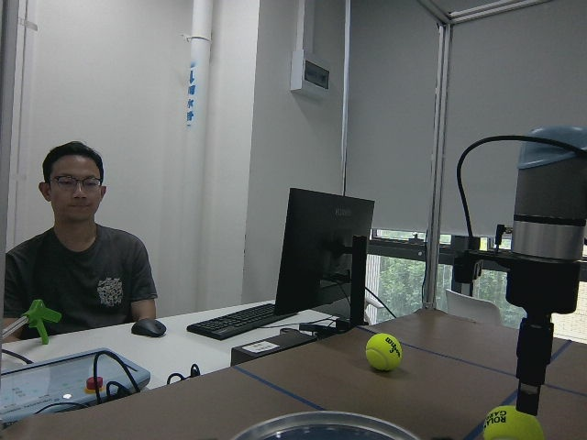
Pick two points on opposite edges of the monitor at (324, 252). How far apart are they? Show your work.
True size ≈ 31.5 cm
Opposite edges: (319, 305), (331, 194)
Size in pixels = √((331 - 319)² + (305 - 194)²) = 112 px
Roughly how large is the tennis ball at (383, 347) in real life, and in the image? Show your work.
True size ≈ 6.7 cm
Opposite edges: (383, 334), (383, 370)
Size in pixels = 370 - 334 = 36 px
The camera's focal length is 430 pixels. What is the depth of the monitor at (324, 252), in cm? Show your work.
Distance = focal length · true size / size in pixels = 430 · 31.5 / 112 = 120.9 cm
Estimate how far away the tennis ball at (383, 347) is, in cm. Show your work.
Distance = focal length · true size / size in pixels = 430 · 6.7 / 36 = 80.0 cm
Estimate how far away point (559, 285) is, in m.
0.469
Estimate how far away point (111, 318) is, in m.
1.405
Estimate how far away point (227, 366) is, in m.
1.040
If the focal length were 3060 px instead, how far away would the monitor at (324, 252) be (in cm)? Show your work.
Distance = focal length · true size / size in pixels = 3060 · 31.5 / 112 = 860.6 cm
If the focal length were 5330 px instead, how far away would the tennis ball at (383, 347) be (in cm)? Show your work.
Distance = focal length · true size / size in pixels = 5330 · 6.7 / 36 = 992.0 cm
